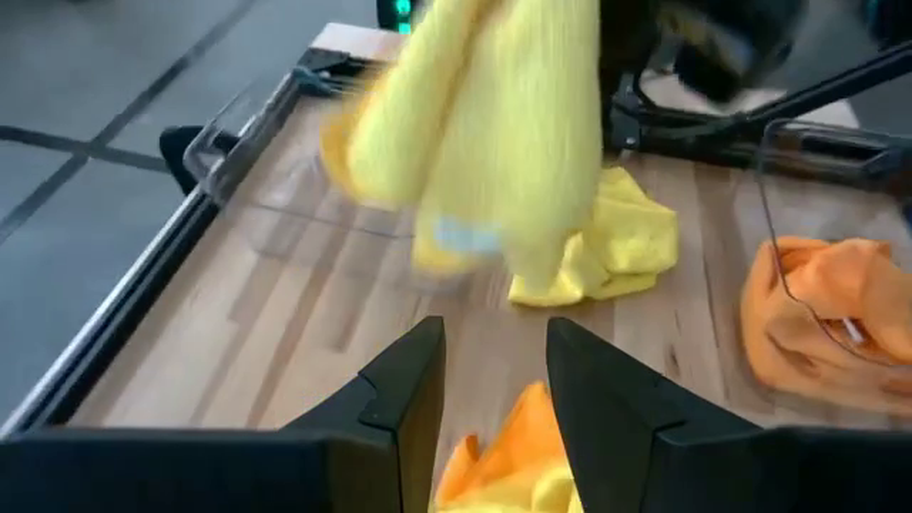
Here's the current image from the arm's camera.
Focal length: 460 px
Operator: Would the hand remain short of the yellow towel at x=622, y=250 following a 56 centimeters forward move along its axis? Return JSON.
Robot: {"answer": false}
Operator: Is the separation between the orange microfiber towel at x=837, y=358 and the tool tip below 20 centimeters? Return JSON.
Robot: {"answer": false}
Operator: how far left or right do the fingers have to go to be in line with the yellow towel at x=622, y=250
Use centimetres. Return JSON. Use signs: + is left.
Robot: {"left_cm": -13.9}
